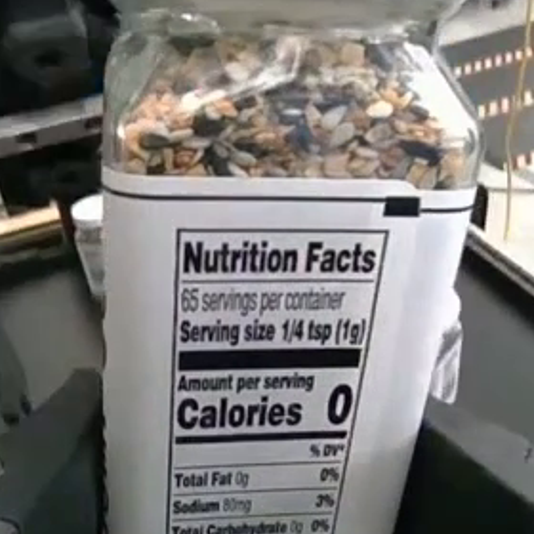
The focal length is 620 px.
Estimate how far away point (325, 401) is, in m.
0.078
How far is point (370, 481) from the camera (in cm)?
8.3
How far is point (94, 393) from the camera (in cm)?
9.6
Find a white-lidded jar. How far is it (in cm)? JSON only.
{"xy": [292, 143], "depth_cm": 6.7}
